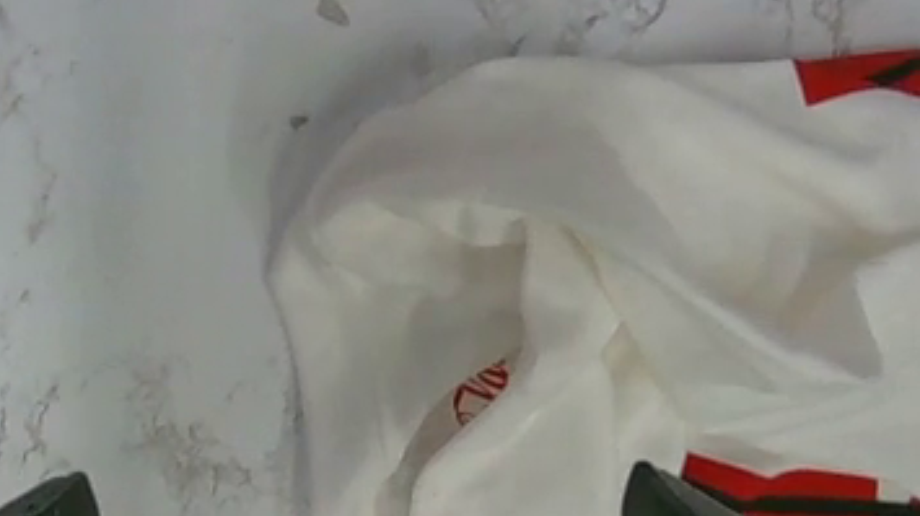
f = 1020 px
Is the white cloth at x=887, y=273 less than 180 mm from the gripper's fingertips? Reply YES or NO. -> NO
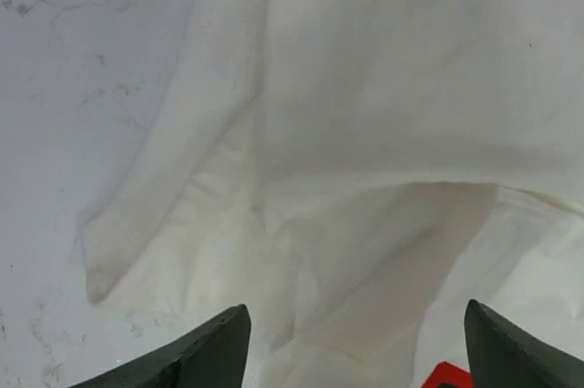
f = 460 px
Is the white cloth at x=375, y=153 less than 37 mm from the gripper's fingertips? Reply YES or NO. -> NO
